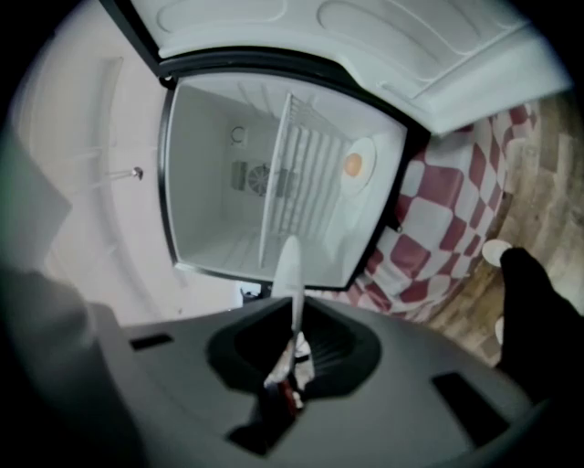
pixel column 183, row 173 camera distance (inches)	8.7
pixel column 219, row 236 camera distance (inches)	14.8
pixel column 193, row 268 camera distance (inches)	10.7
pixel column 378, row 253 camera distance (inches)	11.3
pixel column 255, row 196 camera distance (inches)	16.3
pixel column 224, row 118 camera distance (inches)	11.3
